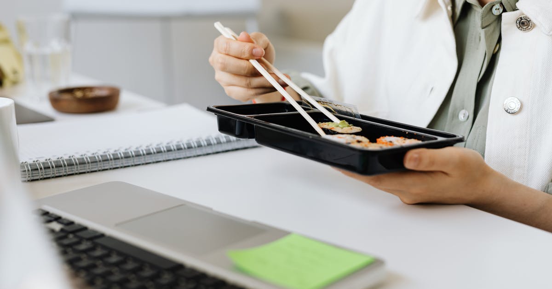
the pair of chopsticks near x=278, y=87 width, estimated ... 1.7 cm
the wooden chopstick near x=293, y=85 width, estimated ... 0.5 cm
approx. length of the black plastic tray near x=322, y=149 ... 25.2 cm
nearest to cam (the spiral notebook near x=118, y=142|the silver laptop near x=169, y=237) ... The silver laptop
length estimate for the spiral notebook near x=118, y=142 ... 27.5 cm
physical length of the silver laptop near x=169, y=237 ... 28.9 cm
